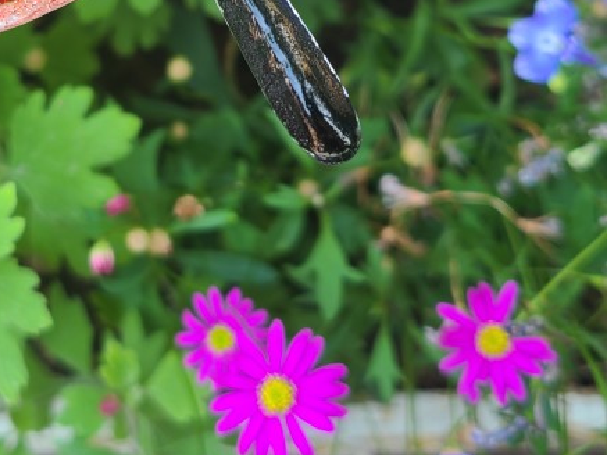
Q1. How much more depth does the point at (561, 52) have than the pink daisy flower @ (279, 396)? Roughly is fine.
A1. 6 cm

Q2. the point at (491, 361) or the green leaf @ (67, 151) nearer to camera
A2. The point at (491, 361)

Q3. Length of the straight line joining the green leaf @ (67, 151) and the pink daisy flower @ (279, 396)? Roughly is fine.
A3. 9 cm

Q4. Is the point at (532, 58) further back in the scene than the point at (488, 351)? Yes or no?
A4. Yes

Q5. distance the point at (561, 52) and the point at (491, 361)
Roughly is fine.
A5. 9 cm

